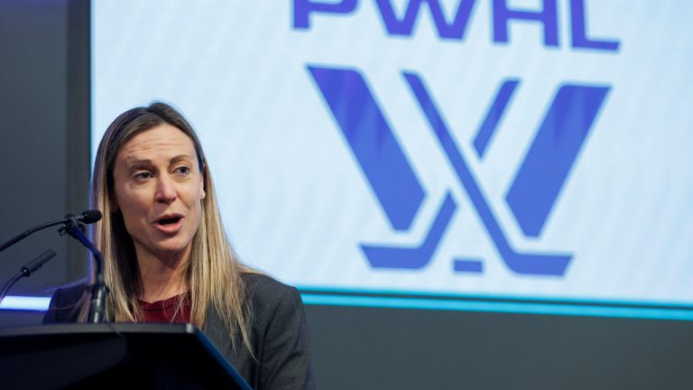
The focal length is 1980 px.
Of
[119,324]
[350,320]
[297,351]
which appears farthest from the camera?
[350,320]

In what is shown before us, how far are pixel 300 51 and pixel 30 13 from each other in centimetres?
101

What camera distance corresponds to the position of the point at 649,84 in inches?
298

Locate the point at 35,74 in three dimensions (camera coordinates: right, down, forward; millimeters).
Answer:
(-1142, -443, 7266)

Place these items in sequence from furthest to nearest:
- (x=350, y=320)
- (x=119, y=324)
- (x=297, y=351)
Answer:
1. (x=350, y=320)
2. (x=297, y=351)
3. (x=119, y=324)

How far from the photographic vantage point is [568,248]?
23.7ft

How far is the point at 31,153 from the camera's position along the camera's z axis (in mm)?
7219

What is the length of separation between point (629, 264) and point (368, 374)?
3.43 feet

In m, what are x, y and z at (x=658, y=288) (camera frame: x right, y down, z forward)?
(1.15, 0.34, 7.29)

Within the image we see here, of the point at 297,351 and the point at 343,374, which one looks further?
the point at 343,374

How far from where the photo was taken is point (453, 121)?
731cm

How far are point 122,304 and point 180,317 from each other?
0.53ft

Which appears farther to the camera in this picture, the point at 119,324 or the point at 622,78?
the point at 622,78

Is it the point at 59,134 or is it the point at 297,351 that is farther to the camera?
the point at 59,134

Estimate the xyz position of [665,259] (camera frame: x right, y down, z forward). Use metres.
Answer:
(1.18, 0.24, 7.34)

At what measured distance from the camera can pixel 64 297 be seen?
530 cm

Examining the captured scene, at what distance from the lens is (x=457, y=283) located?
7137mm

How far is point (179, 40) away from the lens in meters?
7.25

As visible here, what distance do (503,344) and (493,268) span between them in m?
0.30

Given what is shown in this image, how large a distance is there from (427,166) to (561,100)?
0.61 m

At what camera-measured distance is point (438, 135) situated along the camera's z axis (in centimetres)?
728

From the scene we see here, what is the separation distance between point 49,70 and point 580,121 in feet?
6.51

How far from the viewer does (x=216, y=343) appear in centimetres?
485
